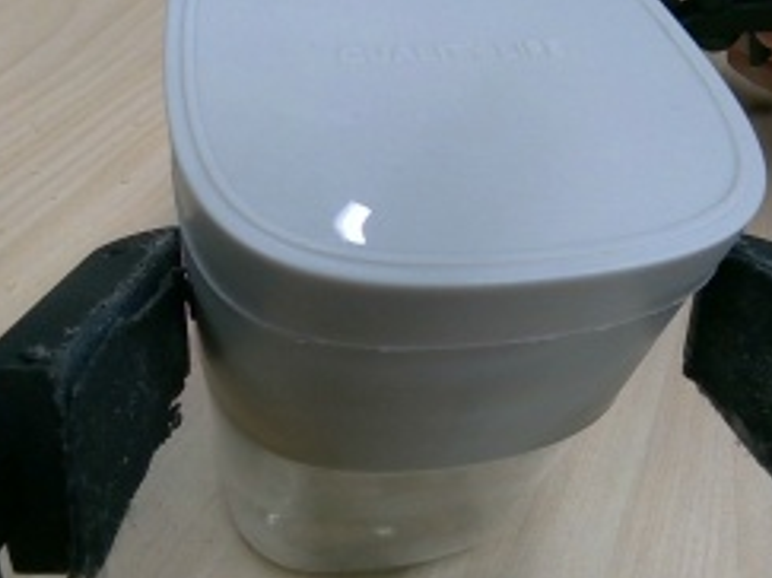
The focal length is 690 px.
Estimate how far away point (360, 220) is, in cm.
6.6
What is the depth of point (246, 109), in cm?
7.4
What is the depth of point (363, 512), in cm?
12.7
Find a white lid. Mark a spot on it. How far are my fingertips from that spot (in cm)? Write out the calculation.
Where the fingertips would meet: pixel (436, 271), depth ≈ 11.4 cm
White lid: pixel (465, 144), depth ≈ 7.4 cm
Ahead = object depth - fingertip depth = 7.4 - 11.4 = -4.0 cm
Right of the fingertips ≈ 0.0 cm
Down from the fingertips ≈ -1.6 cm
Straight-line distance = sqrt(ahead^2 + right^2 + down^2) = sqrt((-4.0)^2 + 0.0^2 + (-1.6)^2) = 4.3 cm
